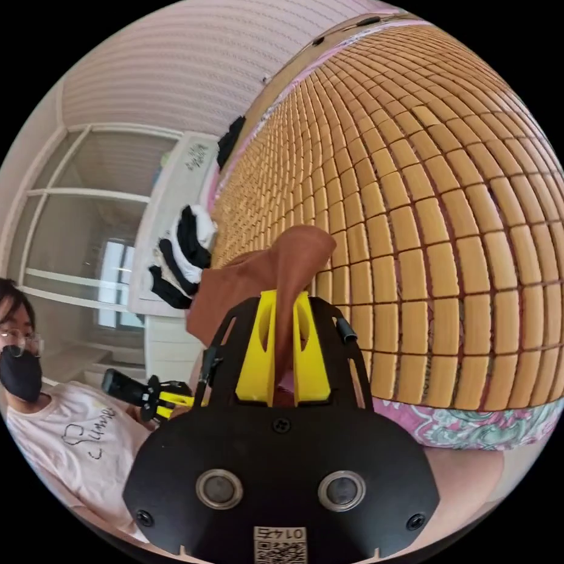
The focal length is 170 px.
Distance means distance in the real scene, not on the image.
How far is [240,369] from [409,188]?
7.54 inches

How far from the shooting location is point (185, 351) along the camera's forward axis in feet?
4.22

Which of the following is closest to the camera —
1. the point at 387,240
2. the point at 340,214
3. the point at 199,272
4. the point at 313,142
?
the point at 387,240

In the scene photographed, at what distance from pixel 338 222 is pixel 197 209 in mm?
885

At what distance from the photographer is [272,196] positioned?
0.36m

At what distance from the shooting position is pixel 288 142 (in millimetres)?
346

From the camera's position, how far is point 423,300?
0.348 ft

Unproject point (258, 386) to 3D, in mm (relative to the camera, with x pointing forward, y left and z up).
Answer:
(59, 9, -41)

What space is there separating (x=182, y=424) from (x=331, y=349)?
0.07 meters

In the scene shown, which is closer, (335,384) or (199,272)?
(335,384)

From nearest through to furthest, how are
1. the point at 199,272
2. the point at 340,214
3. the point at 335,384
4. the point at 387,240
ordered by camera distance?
the point at 335,384 < the point at 387,240 < the point at 340,214 < the point at 199,272

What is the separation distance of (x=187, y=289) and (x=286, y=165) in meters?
0.73

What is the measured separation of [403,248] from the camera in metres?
0.12

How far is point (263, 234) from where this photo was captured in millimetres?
358

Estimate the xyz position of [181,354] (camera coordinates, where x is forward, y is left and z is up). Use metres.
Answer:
(1.263, 0.890, -0.624)

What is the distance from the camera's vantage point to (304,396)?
5.5cm

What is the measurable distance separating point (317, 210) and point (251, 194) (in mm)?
338

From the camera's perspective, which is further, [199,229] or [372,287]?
[199,229]

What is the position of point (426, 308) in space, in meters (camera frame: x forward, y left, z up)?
(0.103, -0.112, -0.019)

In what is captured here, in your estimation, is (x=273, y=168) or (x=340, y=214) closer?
(x=340, y=214)

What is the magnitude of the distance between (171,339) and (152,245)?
0.80 m

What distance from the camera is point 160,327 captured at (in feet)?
3.86

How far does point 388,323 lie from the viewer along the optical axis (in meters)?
0.13
